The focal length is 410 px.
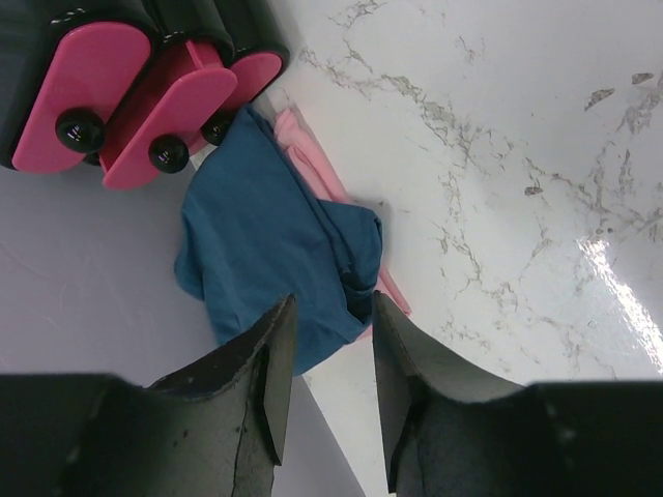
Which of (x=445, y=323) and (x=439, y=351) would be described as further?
(x=445, y=323)

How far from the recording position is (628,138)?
22.6 cm

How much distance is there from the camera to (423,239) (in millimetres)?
314

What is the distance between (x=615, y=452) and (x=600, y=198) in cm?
25.4

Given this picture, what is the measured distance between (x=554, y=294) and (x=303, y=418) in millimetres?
301

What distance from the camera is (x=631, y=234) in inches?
9.25

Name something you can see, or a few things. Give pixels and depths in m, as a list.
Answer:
- pink shirt (308, 162): 0.353 m
- pink-and-black boxes (114, 93): 0.277 m
- blue shirt (268, 249): 0.373 m

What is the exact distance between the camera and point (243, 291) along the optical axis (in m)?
0.39

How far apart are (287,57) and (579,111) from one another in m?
0.22

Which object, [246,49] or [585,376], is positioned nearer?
[585,376]

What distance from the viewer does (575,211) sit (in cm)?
24.9

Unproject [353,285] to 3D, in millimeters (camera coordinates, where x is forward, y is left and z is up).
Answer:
(328, -13, -28)

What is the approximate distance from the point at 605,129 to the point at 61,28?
1.003 ft

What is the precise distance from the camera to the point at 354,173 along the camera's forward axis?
337mm

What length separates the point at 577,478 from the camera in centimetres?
2.9

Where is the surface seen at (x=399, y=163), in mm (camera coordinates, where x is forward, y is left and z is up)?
(311, -47, 67)

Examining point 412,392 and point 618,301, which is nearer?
point 412,392

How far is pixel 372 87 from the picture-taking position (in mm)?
310
